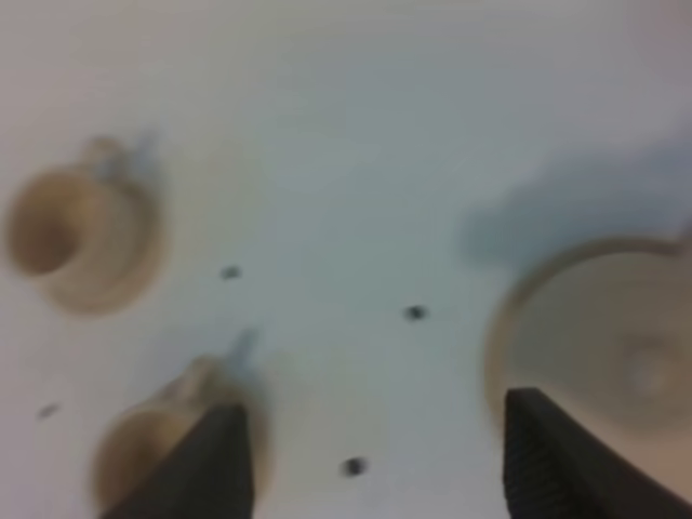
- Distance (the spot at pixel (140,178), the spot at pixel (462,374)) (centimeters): 20.4
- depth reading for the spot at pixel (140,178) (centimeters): 36.1
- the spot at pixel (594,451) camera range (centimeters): 9.2
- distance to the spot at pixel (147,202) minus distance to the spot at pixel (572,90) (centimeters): 4.6
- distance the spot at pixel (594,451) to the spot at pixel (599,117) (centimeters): 24.2
